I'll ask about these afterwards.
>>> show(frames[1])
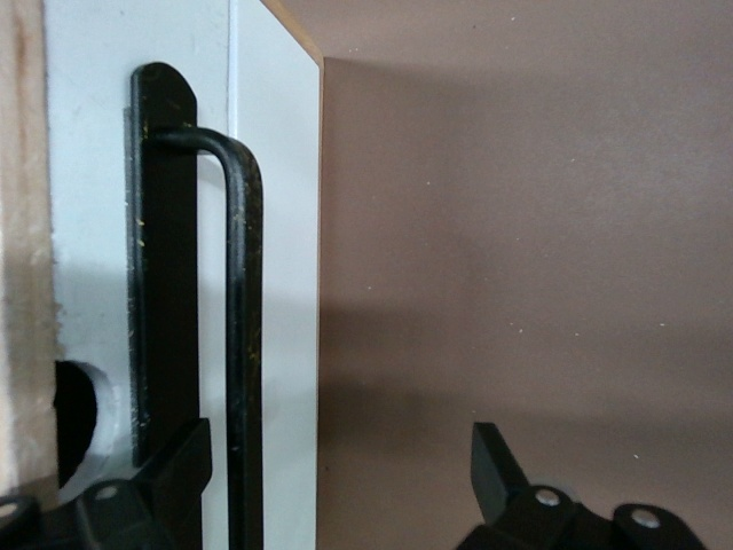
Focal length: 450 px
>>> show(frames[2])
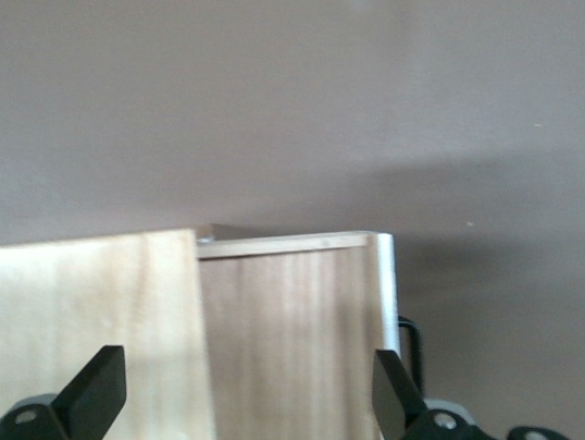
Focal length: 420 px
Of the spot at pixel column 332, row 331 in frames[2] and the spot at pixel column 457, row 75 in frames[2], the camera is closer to the spot at pixel column 332, row 331 in frames[2].
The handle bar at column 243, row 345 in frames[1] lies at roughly 13.3 cm from the camera.
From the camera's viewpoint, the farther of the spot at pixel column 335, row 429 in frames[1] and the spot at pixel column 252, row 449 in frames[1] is the spot at pixel column 335, row 429 in frames[1].
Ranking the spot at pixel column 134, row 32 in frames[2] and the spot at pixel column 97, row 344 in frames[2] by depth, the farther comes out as the spot at pixel column 134, row 32 in frames[2].
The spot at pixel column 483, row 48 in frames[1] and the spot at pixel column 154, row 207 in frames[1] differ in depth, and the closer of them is the spot at pixel column 154, row 207 in frames[1].
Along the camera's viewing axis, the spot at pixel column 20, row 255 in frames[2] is 26.6 cm out.
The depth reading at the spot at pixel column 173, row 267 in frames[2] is 28.0 cm.
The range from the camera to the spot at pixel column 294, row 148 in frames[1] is 25.5 cm.
